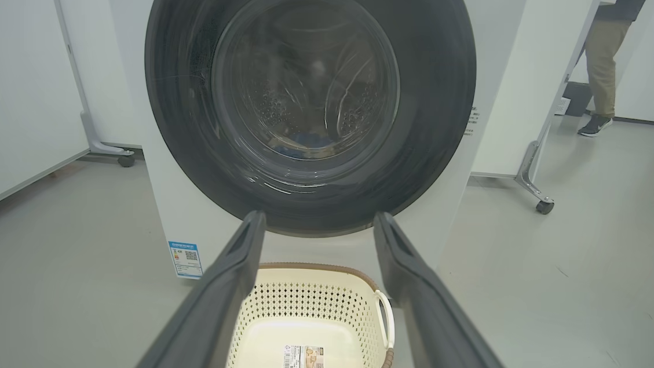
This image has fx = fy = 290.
How much extra depth does the spot at (614, 157) have over the spot at (526, 192) in centimetres? No need to be exact. Return JSON.

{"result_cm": 51}

Can you tell me whether the spot at (1, 144) or the spot at (244, 251) is closer to the camera? Return JSON.

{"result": "spot at (244, 251)"}

What is the depth value of the spot at (479, 284) in centimetres? No need to be exact. Return JSON.

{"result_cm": 75}

Does the spot at (586, 112) lie beyond 220cm of the camera? Return JSON.

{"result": true}

The spot at (110, 359) is how far from the camera in centimetres? No need to be exact. Return JSON.

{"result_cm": 51}

